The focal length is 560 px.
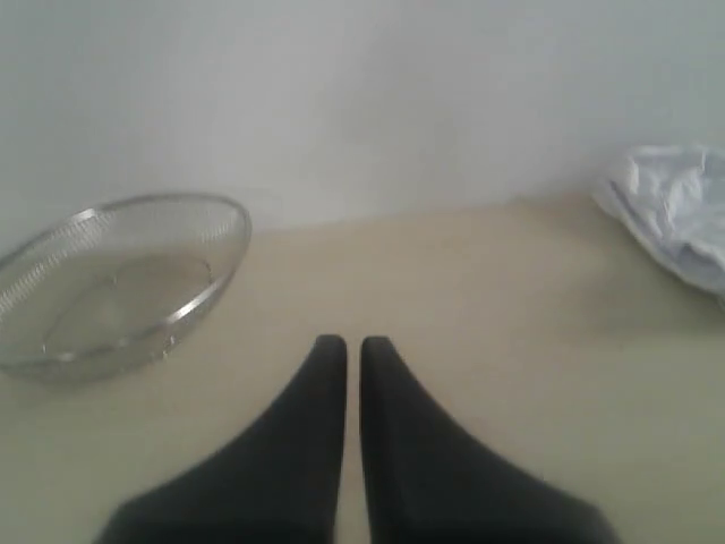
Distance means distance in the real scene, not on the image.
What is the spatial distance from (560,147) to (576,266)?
0.648 ft

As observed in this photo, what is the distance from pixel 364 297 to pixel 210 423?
0.20m

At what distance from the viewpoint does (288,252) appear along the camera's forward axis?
0.64 meters

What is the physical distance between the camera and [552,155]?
71.0 centimetres

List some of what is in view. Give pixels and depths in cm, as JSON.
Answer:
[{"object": "T-shirt", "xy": [680, 210], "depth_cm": 62.9}, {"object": "basket", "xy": [113, 278], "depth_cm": 59.6}]

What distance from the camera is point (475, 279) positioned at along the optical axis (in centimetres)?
56.2

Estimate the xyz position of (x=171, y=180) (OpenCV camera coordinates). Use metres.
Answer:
(-0.213, -0.075, 0.633)

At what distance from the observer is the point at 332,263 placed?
23.98 inches

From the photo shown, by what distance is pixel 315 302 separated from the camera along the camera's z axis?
1.770 feet

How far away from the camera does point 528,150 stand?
27.52 inches

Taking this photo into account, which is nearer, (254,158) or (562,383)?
(562,383)

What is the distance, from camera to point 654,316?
49.2 cm

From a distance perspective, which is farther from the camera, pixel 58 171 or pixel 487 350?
pixel 58 171

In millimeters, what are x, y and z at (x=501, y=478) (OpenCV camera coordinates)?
(17, 29, 69)

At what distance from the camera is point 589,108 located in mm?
682

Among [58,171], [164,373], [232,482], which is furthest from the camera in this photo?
[58,171]

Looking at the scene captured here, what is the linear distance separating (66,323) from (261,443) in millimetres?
514

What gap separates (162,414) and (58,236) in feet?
0.96
